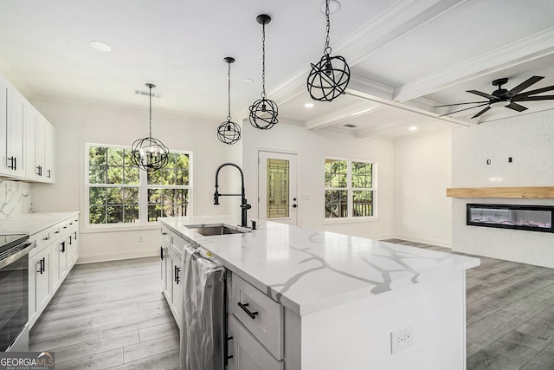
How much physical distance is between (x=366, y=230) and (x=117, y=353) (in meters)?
5.98

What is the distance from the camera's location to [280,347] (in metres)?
0.93

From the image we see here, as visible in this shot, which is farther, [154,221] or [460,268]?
[154,221]

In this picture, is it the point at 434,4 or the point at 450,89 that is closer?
the point at 434,4

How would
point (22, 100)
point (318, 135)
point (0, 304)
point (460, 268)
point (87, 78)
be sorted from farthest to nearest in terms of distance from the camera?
point (318, 135) → point (87, 78) → point (22, 100) → point (0, 304) → point (460, 268)

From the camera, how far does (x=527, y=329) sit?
2477 mm

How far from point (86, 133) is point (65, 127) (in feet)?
0.96

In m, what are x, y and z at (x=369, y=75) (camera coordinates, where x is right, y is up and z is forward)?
(1.21, 1.43, 3.67)

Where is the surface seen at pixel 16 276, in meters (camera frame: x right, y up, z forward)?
(-1.58, -0.56, 1.70)

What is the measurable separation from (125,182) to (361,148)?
527 cm

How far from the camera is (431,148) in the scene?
660 cm

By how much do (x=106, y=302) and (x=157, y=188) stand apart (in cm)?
265

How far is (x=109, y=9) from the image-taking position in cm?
239

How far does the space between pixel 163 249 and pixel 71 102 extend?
3341 mm

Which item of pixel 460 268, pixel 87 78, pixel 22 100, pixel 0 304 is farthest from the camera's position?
pixel 87 78

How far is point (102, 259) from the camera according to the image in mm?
4820

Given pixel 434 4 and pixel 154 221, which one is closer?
pixel 434 4

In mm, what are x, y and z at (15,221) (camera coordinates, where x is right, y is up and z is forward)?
(-2820, -392, 3014)

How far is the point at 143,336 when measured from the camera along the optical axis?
235 cm

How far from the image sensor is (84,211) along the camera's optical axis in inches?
186

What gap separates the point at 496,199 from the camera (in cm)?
522

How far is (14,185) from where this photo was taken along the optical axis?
372cm

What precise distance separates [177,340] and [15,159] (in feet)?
7.93
